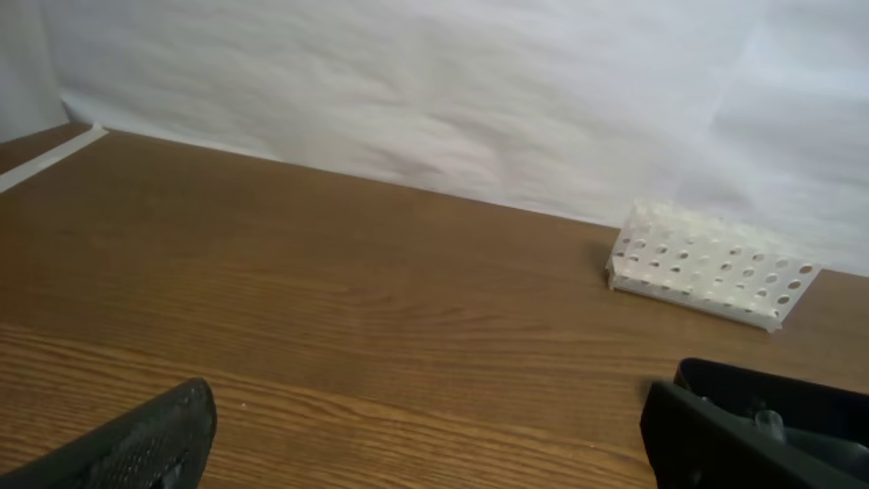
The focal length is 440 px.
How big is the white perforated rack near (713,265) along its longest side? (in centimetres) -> 18.7
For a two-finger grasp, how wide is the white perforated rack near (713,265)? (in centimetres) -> 9.7
